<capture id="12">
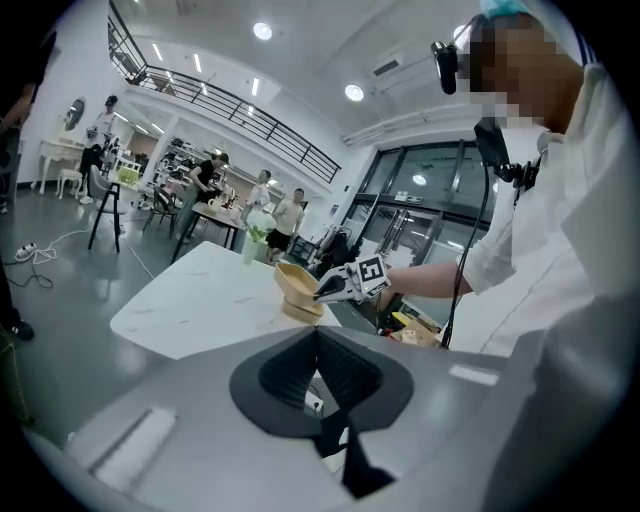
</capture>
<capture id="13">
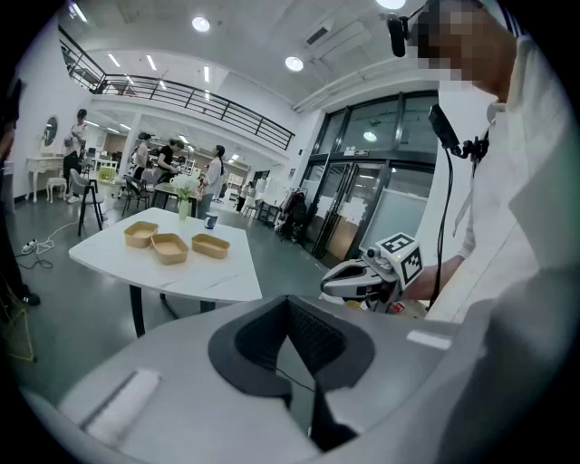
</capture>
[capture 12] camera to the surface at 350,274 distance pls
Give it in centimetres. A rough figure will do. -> Somewhere near 39 centimeters.
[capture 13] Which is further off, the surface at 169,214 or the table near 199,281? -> That would be the surface at 169,214.
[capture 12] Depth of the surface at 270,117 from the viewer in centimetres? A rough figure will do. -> Roughly 331 centimeters from the viewpoint.
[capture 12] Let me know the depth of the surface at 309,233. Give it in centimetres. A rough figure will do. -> Looks like 497 centimeters.
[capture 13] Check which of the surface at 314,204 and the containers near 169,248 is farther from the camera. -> The surface at 314,204, by depth.
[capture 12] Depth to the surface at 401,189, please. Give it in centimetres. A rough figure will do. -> Close to 322 centimeters.
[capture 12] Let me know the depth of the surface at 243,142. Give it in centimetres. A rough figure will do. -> The surface at 243,142 sits about 335 centimeters away.
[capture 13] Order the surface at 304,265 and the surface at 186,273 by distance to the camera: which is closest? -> The surface at 186,273 is closer.
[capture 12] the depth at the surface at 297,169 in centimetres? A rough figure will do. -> Roughly 424 centimeters from the viewpoint.
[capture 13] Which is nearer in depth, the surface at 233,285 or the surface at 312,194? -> That would be the surface at 233,285.
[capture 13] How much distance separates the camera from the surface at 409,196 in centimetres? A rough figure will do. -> About 186 centimeters from the camera.
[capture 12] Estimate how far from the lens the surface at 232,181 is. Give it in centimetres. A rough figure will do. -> The surface at 232,181 sits about 405 centimeters away.
